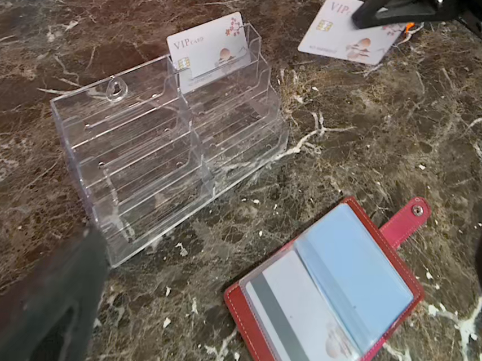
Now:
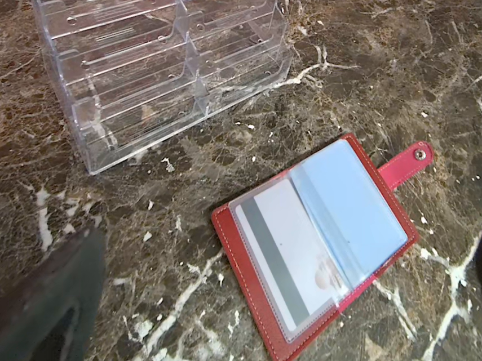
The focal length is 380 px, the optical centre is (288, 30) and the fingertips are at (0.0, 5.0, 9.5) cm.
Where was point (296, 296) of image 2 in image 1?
out of view
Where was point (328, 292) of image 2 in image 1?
[339, 360]
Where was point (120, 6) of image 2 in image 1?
[130, 109]
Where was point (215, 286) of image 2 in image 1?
out of view
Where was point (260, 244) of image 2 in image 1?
[271, 318]
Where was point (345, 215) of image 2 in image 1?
[350, 280]
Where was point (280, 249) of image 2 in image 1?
[291, 322]
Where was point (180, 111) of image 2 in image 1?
[190, 195]
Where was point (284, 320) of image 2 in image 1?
out of view
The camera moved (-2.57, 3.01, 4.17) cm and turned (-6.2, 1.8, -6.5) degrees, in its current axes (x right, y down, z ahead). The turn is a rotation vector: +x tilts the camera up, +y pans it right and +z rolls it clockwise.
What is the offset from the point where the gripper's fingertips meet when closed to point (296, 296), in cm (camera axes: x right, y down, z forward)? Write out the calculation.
Match in image 1: out of view, so can't triangulate
Depth by eye ~ 27.5 cm
Right of the camera ~ 0.6 cm
Down from the camera ~ 18.1 cm
Offset = (right, down, depth) - fingertips = (0.6, 18.1, 27.5) - (0.0, 5.0, 9.5) = (0.6, 13.1, 18.0) cm
Would closing now pinch that exact spot? no
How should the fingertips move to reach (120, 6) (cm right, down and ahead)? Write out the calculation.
Match in image 1: (130, 109)
Lens distortion: small, but non-square pixels can throw off triangulation
Depth by eye ~ 29.7 cm
Right of the camera = (x - centre x) * depth / focal length = (120 - 288) * 29.7 / 380 = -13.1 cm
Down from the camera = (y - centre y) * depth / focal length = (6 - 30) * 29.7 / 380 = -1.9 cm
Offset = (right, down, depth) - fingertips = (-13.1, -1.9, 29.7) - (0.0, 5.0, 9.5) = (-13.1, -6.9, 20.2) cm
Would closing now pinch that exact spot? no
